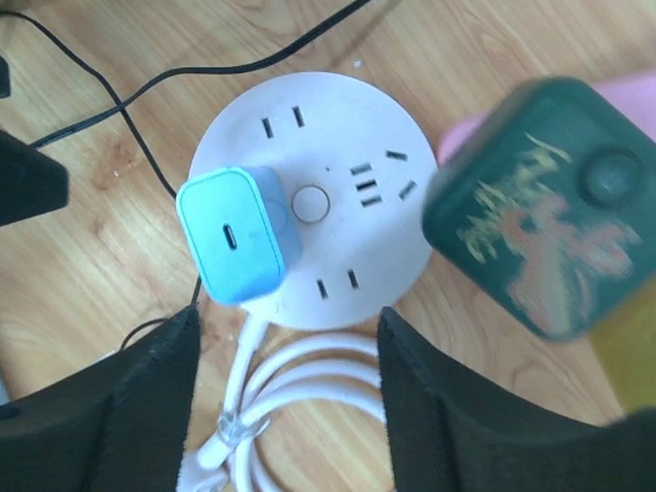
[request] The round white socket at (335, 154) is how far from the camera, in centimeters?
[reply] 20.2cm.
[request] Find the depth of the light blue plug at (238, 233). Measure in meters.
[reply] 0.165m.
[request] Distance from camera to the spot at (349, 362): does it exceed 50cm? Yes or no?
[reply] No.
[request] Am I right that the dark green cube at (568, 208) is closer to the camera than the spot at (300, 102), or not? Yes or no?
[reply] Yes.
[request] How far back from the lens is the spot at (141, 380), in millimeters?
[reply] 95mm.
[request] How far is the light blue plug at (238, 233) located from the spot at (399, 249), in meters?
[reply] 0.068m.
